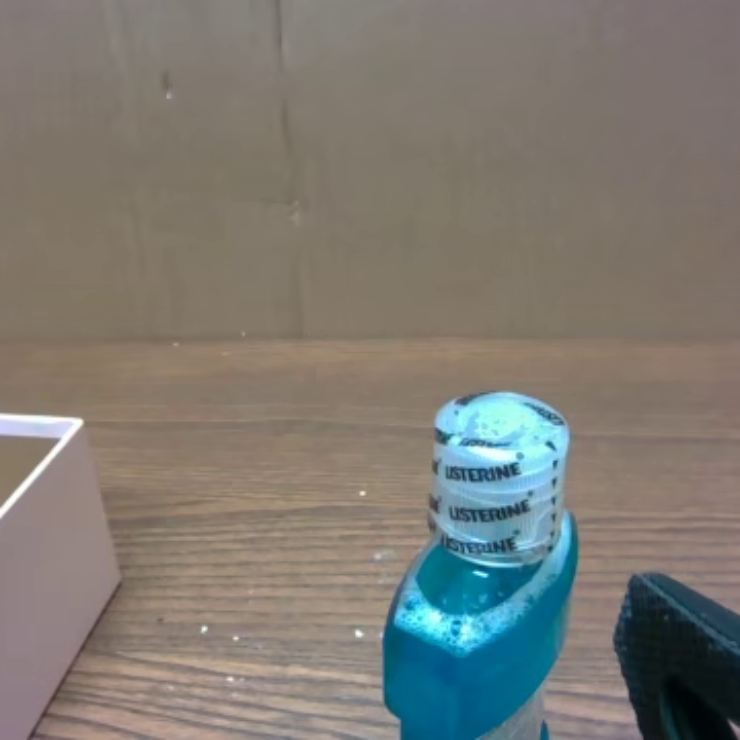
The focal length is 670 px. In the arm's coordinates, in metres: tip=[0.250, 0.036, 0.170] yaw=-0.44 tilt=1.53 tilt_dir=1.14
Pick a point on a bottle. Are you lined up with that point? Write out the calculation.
Bottle: pixel (484, 597)
Spot straight below the gripper: below the picture
Offset right in the picture ≈ 0.042 m
Offset up in the picture ≈ 0.046 m
Picture right, in the arm's axes = (cos(yaw), sin(yaw)) = (cos(-0.44), sin(-0.44)) = (0.905, -0.426)
Picture up, in the arm's axes = (-sin(yaw), cos(yaw)) = (0.426, 0.905)
Move = offset right × picture right + offset up × picture up = 0.042 × (0.905, -0.426) + 0.046 × (0.426, 0.905) = (0.058, 0.024) m
Goal = tip + move = (0.250, 0.036) + (0.058, 0.024) = (0.308, 0.060) m
Length of the move = √(0.058² + 0.024²) = 0.063 m
Lined up (within 0.02 m)? 0.063 ≥ 0.02, so no
